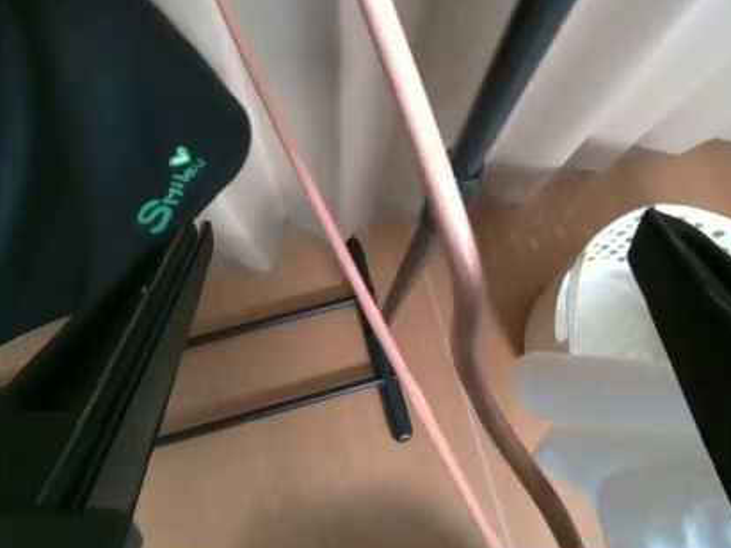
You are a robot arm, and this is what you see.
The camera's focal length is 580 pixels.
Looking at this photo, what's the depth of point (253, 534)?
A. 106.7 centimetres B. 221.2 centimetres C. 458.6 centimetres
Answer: A.
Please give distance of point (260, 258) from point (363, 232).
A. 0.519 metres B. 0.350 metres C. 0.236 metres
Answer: C.
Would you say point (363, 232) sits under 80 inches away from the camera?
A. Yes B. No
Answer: A.
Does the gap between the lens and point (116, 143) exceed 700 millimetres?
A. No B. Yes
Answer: A.
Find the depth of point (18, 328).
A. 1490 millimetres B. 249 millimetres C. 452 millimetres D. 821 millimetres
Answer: C.
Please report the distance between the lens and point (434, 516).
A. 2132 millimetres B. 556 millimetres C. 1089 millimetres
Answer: C.
